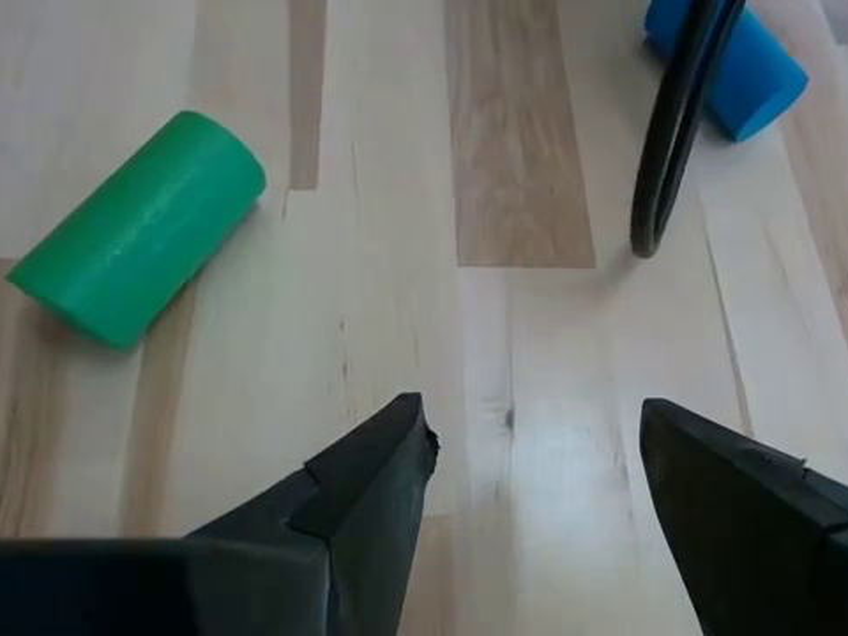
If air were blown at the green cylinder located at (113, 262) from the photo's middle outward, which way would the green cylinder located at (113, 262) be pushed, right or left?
Left
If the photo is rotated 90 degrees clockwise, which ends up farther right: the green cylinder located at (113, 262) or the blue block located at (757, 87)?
The blue block
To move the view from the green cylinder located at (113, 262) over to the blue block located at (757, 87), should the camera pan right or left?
Right
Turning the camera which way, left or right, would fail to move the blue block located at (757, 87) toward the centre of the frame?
Left
